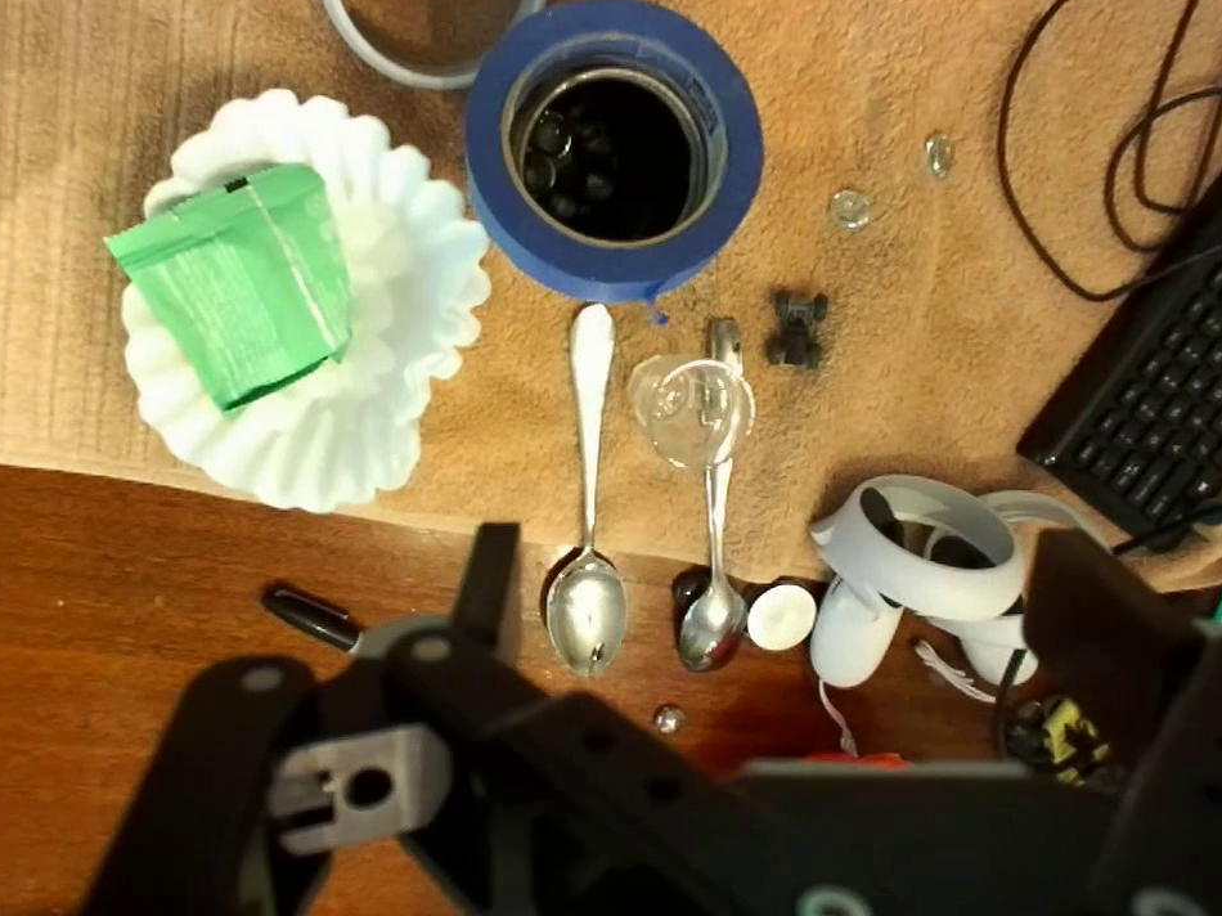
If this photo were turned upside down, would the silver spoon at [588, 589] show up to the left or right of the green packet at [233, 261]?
left
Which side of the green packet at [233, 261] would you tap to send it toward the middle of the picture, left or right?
left
